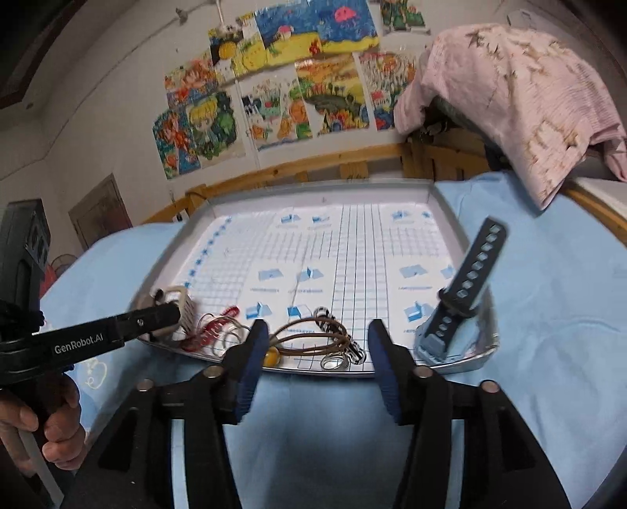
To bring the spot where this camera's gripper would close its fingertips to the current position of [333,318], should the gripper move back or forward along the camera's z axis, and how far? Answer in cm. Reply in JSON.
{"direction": "forward", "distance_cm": 6.9}

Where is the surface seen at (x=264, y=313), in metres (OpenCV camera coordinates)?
(-0.047, 0.044, 0.217)

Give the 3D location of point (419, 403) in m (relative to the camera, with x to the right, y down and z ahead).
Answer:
(0.034, 0.045, 0.064)

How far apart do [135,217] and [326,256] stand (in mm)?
1572

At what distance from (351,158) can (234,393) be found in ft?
3.33

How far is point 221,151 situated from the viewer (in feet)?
3.30

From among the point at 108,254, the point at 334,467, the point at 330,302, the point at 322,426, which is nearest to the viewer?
the point at 334,467

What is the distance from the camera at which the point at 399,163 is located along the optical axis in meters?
0.94

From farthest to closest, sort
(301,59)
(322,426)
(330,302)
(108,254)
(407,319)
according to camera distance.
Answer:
(301,59) → (108,254) → (330,302) → (407,319) → (322,426)

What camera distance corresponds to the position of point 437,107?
506mm

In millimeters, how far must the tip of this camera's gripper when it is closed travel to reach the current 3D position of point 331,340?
62

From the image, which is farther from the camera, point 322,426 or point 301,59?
point 301,59

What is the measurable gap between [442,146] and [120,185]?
1.76 m

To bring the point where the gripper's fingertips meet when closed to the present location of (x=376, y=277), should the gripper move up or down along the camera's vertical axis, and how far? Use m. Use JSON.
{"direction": "up", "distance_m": 0.025}

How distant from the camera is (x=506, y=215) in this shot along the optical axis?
0.732ft

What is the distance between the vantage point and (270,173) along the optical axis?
39.77 inches

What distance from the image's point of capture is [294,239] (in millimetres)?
290

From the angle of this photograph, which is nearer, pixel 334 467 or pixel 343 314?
pixel 334 467

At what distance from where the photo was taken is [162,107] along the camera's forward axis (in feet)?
2.87

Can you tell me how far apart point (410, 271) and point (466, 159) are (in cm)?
53.2

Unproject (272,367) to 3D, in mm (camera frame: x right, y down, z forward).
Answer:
(-31, 73, 160)

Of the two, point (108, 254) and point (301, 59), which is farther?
point (301, 59)

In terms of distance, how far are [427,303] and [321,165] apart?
901 millimetres

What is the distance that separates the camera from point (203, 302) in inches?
9.40

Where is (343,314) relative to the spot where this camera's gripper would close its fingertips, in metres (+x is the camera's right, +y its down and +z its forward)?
(0.023, 0.005, 0.071)

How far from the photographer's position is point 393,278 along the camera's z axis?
217mm

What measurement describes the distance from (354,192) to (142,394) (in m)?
0.32
